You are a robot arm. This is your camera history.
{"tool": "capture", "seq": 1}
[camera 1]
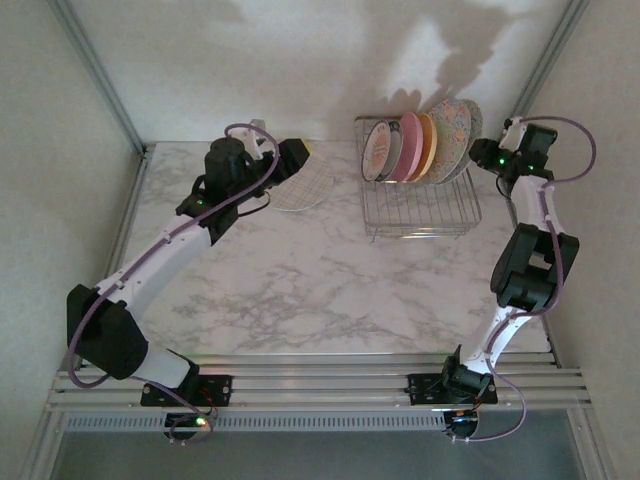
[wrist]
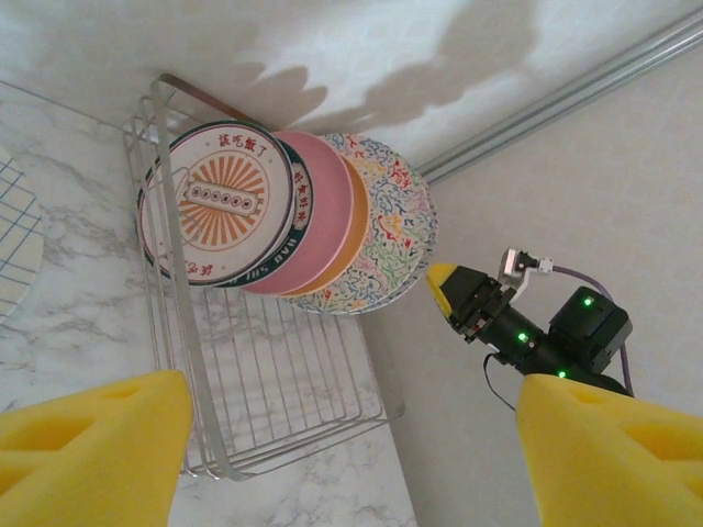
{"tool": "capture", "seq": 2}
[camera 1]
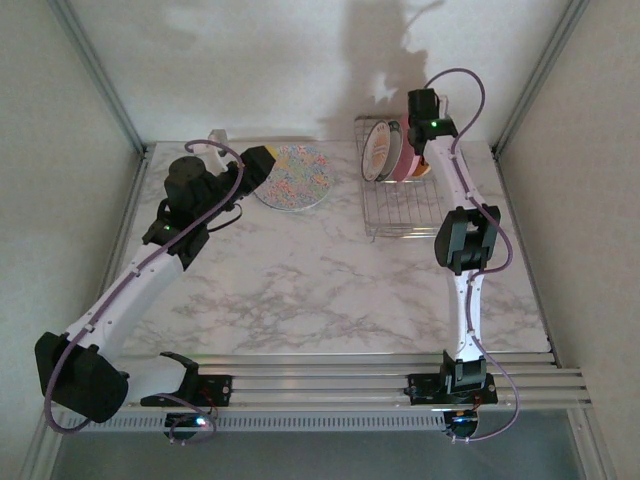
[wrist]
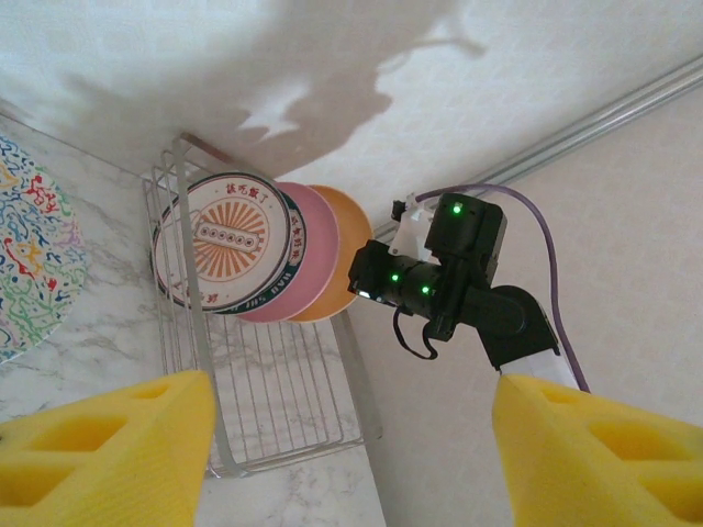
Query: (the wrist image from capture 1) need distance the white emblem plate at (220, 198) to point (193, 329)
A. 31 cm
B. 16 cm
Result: B. 16 cm
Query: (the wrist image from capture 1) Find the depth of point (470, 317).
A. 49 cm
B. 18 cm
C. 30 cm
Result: A. 49 cm
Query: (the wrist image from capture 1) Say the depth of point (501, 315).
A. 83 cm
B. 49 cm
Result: B. 49 cm
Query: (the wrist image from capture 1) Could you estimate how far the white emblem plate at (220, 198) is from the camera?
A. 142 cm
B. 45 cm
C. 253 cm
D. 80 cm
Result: B. 45 cm
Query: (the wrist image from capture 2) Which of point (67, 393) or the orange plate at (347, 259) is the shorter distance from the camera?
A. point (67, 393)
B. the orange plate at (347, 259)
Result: A. point (67, 393)
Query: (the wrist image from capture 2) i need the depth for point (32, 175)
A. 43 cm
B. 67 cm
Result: A. 43 cm
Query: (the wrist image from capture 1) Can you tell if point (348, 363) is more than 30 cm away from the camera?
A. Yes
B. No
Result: A. Yes
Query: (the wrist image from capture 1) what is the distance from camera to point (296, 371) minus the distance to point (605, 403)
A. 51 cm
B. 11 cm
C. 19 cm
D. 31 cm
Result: A. 51 cm
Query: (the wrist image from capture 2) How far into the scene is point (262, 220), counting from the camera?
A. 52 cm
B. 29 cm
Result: A. 52 cm
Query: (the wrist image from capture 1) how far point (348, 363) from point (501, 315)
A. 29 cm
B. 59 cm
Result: A. 29 cm
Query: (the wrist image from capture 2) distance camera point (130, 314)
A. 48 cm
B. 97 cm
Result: A. 48 cm
